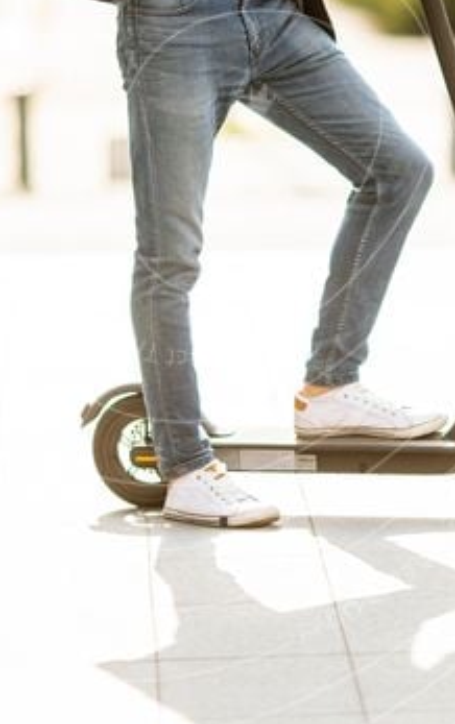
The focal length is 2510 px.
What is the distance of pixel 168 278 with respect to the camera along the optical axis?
5.40m

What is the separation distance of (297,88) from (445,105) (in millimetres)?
11223

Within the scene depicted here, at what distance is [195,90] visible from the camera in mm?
5287

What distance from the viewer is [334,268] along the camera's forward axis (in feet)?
18.5

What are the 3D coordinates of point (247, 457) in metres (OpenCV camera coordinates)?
(0.04, 0.22, 5.68)

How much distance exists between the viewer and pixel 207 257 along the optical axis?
8.76 m

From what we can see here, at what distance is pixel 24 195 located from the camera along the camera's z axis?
44.3ft

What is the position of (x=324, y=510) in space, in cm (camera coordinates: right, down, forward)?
(22, 34, 573)

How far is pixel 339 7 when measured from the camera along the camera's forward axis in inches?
995

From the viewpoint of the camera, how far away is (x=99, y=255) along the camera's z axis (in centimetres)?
891

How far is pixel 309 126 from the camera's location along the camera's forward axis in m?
5.51

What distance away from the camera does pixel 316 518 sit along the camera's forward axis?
18.5ft

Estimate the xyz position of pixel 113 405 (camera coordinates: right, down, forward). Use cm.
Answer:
(-26, 10, 572)
